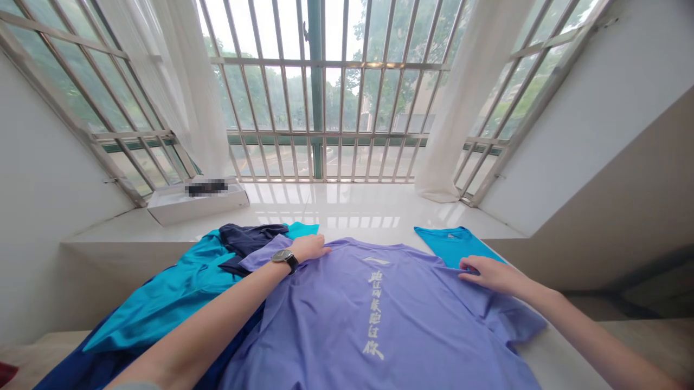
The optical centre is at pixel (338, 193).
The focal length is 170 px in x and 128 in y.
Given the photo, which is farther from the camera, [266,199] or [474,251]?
[266,199]

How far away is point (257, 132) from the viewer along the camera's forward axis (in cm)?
100.9

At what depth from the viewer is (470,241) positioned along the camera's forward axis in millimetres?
538

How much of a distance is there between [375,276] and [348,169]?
2.982ft

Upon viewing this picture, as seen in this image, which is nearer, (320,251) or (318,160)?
(320,251)

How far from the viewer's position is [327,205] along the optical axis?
1.414 metres

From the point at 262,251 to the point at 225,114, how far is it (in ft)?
3.215

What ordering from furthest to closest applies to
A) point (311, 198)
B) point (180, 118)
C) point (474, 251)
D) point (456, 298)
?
point (311, 198)
point (180, 118)
point (474, 251)
point (456, 298)

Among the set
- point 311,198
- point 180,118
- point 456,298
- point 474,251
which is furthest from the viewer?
point 311,198

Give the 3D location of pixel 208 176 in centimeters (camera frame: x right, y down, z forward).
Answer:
(-90.2, -16.0, 116.5)

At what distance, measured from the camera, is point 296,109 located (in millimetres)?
1013

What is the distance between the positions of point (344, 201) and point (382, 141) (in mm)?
646

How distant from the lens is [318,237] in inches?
17.78

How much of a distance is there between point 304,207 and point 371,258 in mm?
1025

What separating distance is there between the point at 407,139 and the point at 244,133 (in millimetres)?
1015

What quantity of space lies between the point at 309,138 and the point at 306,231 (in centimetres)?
80.1

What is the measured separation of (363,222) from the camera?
5.001ft

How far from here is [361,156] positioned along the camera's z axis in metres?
1.131

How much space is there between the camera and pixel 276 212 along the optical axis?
1.522 meters

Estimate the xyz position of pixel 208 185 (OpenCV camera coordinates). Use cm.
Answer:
(-72.4, -6.3, 94.0)

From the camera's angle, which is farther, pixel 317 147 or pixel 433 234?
pixel 317 147

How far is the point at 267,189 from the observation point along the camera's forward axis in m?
1.299

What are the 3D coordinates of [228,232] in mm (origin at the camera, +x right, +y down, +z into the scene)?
(-346, 162, 530)
